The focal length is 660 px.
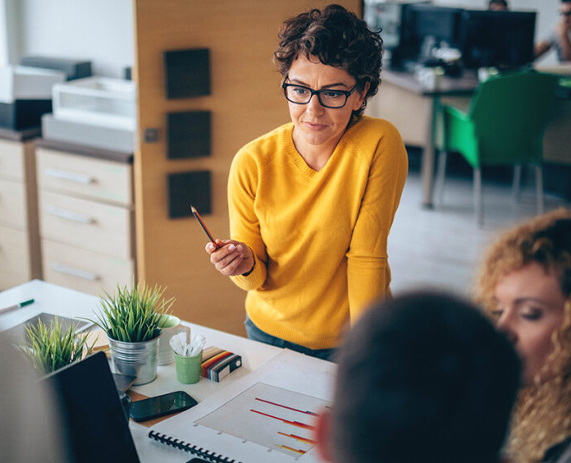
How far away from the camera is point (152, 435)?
116 cm

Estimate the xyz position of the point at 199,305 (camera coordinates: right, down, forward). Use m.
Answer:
(-0.35, 0.30, 2.70)

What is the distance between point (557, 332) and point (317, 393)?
0.54 metres

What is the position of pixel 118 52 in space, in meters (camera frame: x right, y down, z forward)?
(-0.89, -0.96, 3.53)

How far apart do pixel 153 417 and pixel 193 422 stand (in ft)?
0.27

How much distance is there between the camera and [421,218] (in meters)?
4.65

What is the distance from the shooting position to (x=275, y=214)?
152 centimetres

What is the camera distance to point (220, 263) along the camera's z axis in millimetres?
1427

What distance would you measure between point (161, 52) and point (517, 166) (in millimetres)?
3314

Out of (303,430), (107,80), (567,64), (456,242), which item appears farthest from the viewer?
(567,64)

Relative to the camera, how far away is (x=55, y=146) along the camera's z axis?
9.66 ft

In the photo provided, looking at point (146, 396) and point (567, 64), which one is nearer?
point (146, 396)

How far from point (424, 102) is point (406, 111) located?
0.20 metres

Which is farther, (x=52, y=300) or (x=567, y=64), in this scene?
(x=567, y=64)

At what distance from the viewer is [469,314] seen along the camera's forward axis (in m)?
0.52

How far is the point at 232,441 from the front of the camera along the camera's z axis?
114 cm

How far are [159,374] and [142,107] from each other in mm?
1312

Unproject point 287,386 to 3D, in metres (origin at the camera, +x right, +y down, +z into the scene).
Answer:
(0.00, 0.31, 1.33)

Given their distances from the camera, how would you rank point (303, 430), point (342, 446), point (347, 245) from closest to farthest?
1. point (342, 446)
2. point (303, 430)
3. point (347, 245)

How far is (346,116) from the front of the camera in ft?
4.72

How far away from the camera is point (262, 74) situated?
100 inches

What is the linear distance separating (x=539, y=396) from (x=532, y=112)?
11.8ft

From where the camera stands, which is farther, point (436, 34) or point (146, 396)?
point (436, 34)
